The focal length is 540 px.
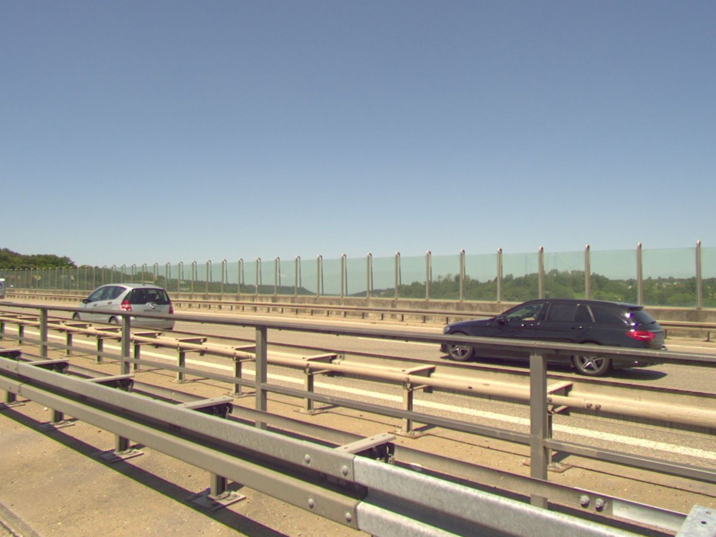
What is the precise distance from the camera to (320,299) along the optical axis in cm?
3284

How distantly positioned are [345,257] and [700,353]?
76.8 ft

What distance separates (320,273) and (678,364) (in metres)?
25.0

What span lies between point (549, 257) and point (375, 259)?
392 inches

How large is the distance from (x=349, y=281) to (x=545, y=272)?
38.5ft

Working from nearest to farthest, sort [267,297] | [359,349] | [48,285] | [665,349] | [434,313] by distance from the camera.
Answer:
[665,349], [359,349], [434,313], [267,297], [48,285]

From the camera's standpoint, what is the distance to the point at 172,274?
4494cm

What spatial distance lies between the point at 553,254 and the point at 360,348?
12.5 metres

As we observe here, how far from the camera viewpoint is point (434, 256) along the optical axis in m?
27.9

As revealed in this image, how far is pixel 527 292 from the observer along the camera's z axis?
80.8 feet

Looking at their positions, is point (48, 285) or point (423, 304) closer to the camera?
point (423, 304)

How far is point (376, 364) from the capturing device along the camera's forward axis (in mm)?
11266

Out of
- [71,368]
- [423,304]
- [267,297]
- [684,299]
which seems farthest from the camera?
[267,297]

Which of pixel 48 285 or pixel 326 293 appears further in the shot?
pixel 48 285

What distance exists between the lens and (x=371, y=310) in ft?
93.8

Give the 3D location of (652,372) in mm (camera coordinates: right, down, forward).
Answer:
(5203, 1786, 9622)

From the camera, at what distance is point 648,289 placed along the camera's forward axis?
831 inches

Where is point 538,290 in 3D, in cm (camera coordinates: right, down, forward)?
(808, 95, 2436)

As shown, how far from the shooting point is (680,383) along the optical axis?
9751mm

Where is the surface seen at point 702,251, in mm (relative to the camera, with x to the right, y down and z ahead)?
(12730, -616, 20135)

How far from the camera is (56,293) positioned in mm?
60190

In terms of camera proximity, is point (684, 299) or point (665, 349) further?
point (684, 299)

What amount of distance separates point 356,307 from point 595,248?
13287mm
